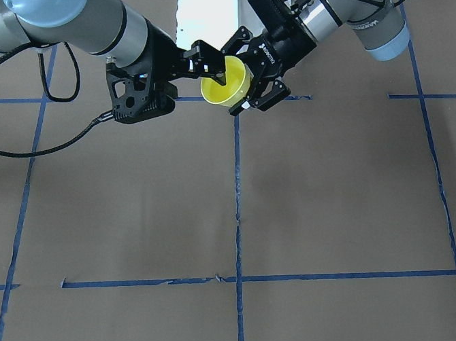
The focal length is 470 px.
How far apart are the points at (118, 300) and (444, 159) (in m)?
0.688
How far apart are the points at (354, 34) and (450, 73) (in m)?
0.234
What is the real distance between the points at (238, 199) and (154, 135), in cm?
22.6
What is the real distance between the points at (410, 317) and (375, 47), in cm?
46.7
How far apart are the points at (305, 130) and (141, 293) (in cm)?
45.9
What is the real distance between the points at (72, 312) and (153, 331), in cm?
14.3
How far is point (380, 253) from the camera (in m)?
0.869
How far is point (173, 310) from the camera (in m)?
0.809
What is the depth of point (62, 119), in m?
0.958
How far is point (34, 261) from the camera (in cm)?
83.4
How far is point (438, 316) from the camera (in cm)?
82.0
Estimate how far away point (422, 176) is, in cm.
94.1
